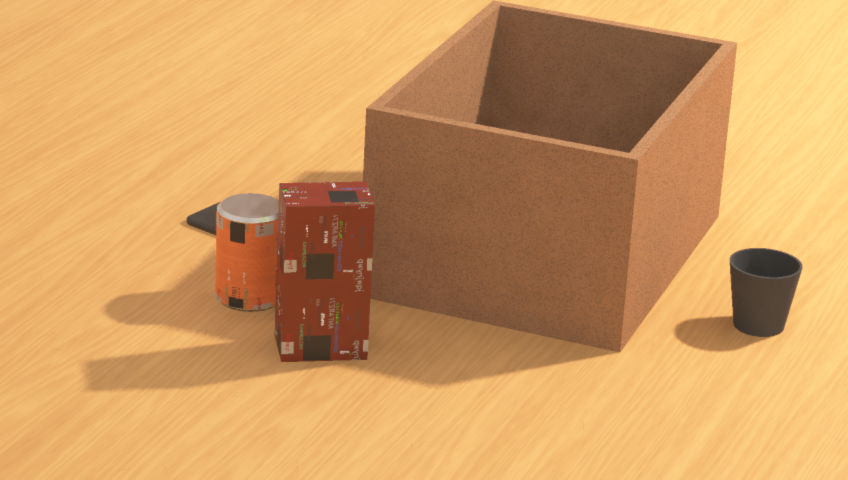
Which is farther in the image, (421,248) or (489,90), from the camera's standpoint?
(489,90)

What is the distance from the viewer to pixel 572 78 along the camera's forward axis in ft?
9.877

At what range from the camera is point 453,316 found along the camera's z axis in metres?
2.738

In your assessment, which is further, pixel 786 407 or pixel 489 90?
pixel 489 90

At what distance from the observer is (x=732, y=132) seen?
128.98 inches

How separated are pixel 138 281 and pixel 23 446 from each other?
386 mm

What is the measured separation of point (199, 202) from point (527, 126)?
15.97 inches

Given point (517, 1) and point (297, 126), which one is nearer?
point (297, 126)

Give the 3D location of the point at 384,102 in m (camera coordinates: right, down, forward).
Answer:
(-0.042, -0.146, 2.700)

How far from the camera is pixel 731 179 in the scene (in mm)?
3131

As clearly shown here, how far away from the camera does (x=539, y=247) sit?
2668 millimetres

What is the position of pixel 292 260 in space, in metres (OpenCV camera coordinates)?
(-0.133, 0.021, 2.572)

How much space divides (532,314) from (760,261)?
26.4cm

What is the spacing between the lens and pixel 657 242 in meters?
2.745

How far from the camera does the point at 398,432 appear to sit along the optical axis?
2.494 meters

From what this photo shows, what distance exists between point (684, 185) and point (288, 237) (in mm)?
499

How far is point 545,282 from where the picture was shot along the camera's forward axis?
2.681m
